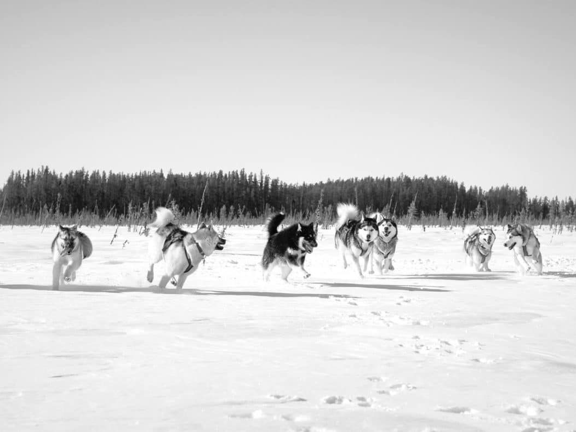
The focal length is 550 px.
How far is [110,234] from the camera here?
19.5 meters

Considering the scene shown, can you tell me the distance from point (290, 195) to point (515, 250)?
5790 centimetres

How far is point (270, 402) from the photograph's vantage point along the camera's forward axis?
9.08ft

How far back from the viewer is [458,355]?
4032 mm

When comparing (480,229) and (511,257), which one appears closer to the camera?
(480,229)

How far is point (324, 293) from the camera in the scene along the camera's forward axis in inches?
307

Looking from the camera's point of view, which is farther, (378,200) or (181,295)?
(378,200)

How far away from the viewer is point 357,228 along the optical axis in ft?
37.0

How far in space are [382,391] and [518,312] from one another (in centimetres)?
400

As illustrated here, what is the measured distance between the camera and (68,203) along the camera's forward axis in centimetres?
5878

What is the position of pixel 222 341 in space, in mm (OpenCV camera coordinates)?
(-505, 973, 4277)

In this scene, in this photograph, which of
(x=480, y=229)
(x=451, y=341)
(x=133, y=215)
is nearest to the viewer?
(x=451, y=341)

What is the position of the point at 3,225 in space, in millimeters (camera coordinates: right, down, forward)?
(-13037, 440, 25072)

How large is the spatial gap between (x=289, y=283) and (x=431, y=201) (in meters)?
60.0

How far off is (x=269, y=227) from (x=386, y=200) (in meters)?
56.1

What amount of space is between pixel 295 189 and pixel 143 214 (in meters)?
49.9

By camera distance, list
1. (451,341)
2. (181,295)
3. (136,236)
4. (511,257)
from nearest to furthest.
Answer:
1. (451,341)
2. (181,295)
3. (511,257)
4. (136,236)

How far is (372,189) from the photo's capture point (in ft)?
225

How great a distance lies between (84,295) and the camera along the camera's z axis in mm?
6699

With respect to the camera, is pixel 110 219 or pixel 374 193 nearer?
pixel 110 219

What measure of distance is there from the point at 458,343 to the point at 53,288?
212 inches

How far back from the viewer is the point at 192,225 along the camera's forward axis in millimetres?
25876

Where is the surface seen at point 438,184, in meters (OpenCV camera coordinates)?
(18.83, -3.96, 70.08)
